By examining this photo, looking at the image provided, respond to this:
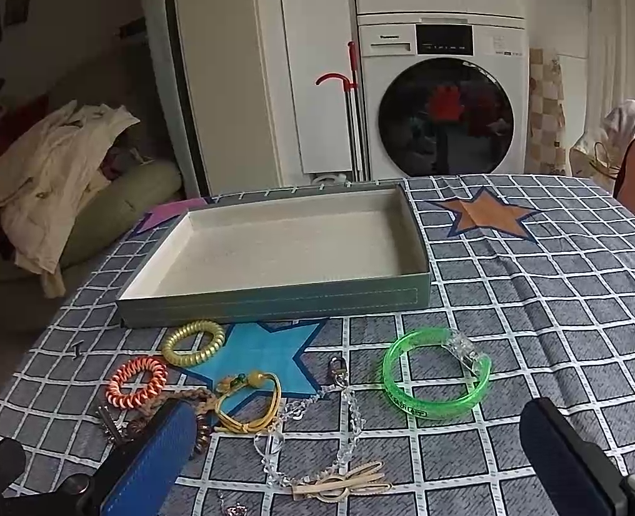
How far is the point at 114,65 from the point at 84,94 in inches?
7.28

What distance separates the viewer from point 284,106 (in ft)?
4.21

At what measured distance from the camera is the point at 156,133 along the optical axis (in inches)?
51.28

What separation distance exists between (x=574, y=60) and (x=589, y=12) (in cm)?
24.6

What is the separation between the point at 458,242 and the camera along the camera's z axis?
0.41 meters

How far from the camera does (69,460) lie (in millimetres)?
218

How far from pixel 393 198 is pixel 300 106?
1049 mm

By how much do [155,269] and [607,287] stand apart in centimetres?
48.1

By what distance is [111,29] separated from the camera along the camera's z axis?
1723 mm

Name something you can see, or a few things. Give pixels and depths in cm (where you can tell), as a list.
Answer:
- green bangle (437, 373)
- tray (267, 307): 32.3 cm

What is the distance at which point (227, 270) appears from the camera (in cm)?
41.4

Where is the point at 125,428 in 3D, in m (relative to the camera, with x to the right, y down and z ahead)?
(-0.149, 0.123, 0.244)

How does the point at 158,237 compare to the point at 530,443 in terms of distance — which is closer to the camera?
the point at 530,443

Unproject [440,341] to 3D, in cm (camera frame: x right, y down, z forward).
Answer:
(9.1, 6.2, 27.2)

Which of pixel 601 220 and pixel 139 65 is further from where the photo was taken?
pixel 139 65

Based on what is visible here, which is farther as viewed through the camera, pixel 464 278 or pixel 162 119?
pixel 162 119

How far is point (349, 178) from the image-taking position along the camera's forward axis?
1.52 meters

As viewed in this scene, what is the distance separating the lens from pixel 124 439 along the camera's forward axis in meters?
0.23
